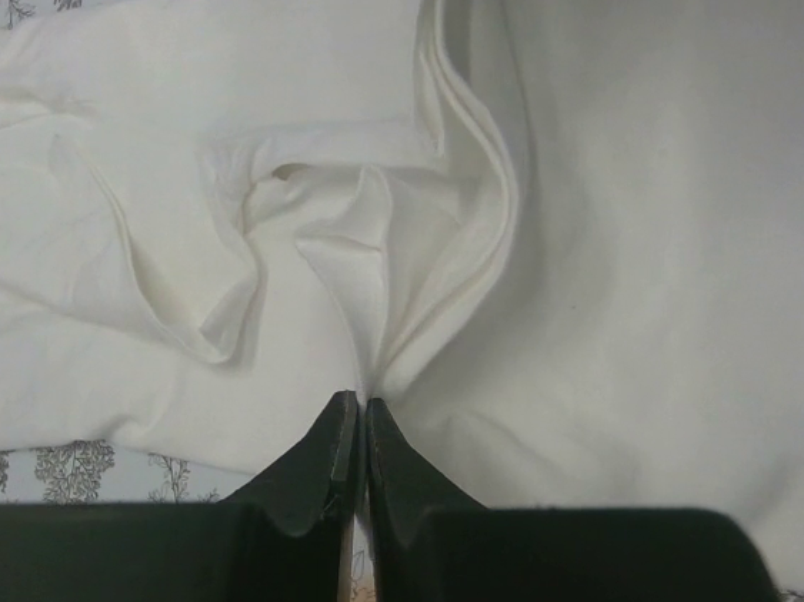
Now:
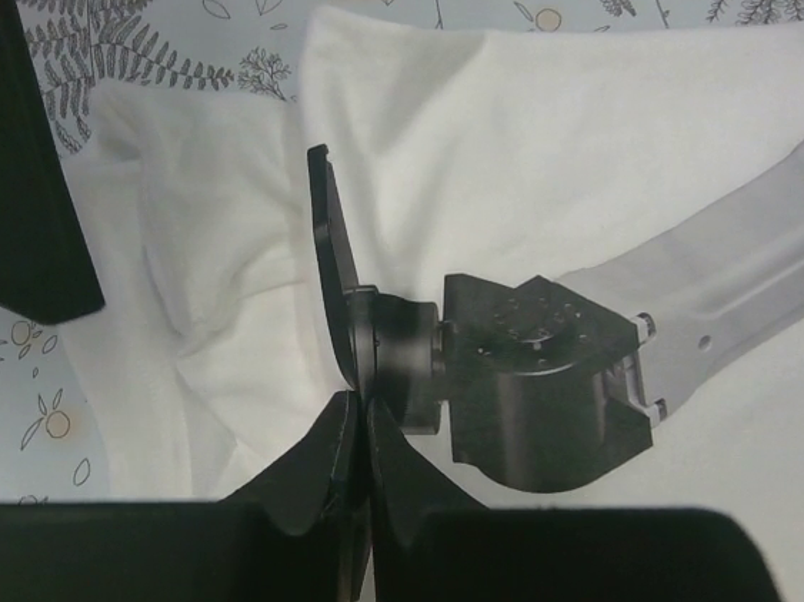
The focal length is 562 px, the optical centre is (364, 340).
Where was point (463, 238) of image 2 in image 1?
out of view
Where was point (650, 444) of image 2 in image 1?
out of view
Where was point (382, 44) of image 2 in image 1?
out of view
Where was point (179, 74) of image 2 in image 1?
out of view
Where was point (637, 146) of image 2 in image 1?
out of view
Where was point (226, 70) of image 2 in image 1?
out of view
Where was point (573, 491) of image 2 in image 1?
out of view
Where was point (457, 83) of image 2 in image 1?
out of view
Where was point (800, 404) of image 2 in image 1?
out of view
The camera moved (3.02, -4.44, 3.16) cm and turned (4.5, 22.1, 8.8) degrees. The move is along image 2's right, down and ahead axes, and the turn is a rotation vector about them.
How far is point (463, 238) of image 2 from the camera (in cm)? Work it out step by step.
Match in image 1: out of view, so can't triangulate
Depth by eye: about 16.3 cm
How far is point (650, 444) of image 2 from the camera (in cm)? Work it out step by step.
Match in image 1: out of view, so can't triangulate
Depth by eye: about 15.5 cm
